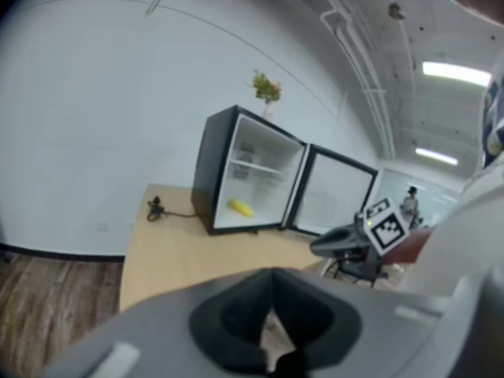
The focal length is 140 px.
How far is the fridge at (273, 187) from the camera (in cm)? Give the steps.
Actual size ~ 47.3 cm
Edges: (255, 229), (297, 137)
Size in the image = sqrt((297 - 255)**2 + (229 - 137)**2) = 101 px
Distance from the camera = focal length * actual size / size in the image = 140 * 47.3 / 101 = 65.6 cm
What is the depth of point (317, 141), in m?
1.861
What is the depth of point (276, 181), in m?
0.784
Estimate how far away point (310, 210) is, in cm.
71.2
